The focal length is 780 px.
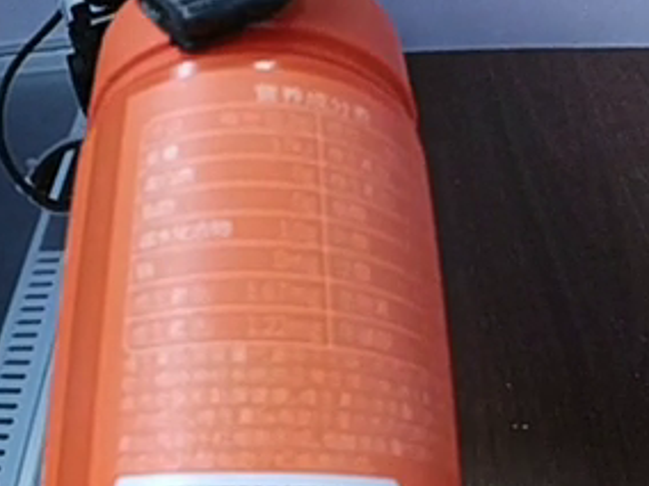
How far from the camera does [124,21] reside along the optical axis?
0.350 feet

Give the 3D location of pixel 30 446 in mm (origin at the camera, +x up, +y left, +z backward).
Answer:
(-119, 169, -418)

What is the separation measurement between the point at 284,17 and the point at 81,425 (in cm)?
5.7

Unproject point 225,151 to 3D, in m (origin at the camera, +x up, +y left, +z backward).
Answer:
(0.010, 0.011, -0.086)

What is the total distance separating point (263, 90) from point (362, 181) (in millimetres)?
16

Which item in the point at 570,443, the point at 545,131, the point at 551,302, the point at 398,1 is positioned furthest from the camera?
the point at 398,1

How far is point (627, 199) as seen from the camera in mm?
540

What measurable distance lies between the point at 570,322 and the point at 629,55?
1.073 feet

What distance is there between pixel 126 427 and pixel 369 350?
0.03 m

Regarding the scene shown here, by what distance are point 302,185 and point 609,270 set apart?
45.4cm

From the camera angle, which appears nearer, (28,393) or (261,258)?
(261,258)

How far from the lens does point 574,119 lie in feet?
1.99

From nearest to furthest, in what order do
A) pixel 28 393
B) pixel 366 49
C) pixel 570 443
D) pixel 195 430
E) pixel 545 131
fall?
pixel 195 430, pixel 366 49, pixel 570 443, pixel 28 393, pixel 545 131

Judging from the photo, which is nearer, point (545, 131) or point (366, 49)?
point (366, 49)

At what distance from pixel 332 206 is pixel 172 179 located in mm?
18

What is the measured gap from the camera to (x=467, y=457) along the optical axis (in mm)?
409

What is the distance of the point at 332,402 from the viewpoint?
2.93 inches

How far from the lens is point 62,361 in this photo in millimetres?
83

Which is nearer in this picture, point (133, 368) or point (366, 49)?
point (133, 368)

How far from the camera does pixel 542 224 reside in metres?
0.53

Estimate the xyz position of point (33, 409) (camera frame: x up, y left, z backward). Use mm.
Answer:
(-101, 173, -435)

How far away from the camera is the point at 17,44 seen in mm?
725

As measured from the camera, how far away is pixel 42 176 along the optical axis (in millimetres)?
590
